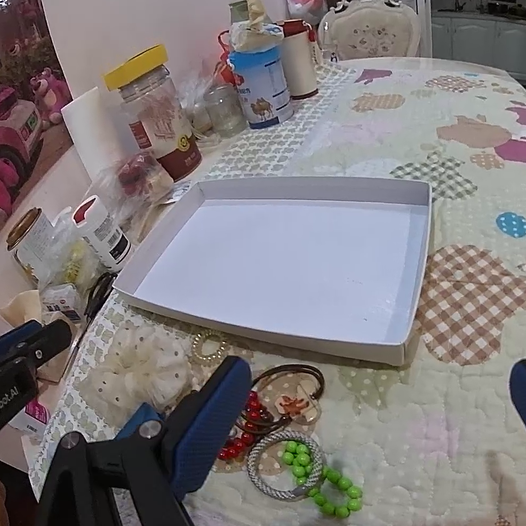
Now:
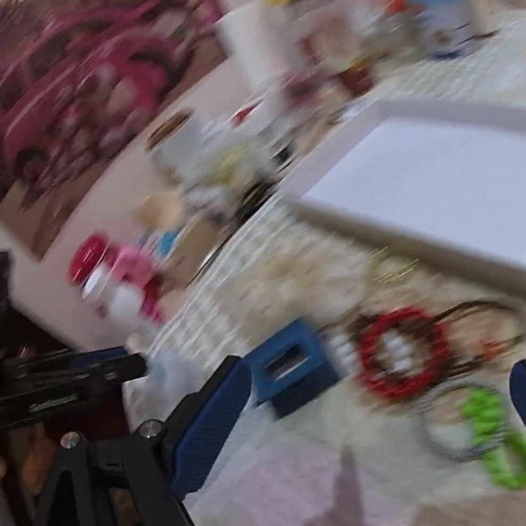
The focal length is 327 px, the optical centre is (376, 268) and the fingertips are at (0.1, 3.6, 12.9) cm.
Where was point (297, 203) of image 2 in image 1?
[131, 298]
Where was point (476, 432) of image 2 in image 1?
[297, 476]
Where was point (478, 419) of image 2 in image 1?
[296, 465]
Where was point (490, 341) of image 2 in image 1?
[289, 402]
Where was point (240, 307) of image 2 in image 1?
[101, 399]
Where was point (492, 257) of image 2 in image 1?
[285, 329]
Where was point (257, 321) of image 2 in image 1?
[116, 409]
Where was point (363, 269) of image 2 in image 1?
[188, 352]
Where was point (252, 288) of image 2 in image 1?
[105, 381]
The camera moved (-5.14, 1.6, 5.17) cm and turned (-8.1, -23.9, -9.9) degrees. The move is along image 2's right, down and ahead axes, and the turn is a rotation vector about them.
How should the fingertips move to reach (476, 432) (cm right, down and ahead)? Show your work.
Match in image 1: (297, 476)
Lens distortion: too large to triangulate
Depth ~ 16.8 cm
Right of the camera ~ 5.8 cm
Down from the camera ~ 9.6 cm
From the fingertips = (right, down, depth) - fingertips = (5.8, 9.6, 16.8) - (0.1, 3.6, 12.9) = (5.7, 6.0, 3.9) cm
Between the fingers? no
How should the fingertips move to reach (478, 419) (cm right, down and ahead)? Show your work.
Match in image 1: (296, 465)
Lens distortion: too large to triangulate
Depth ~ 17.4 cm
Right of the camera ~ 6.1 cm
Down from the camera ~ 9.0 cm
From the fingertips = (right, down, depth) - fingertips = (6.1, 9.0, 17.4) - (0.1, 3.6, 12.9) = (6.0, 5.4, 4.5) cm
Between the fingers? no
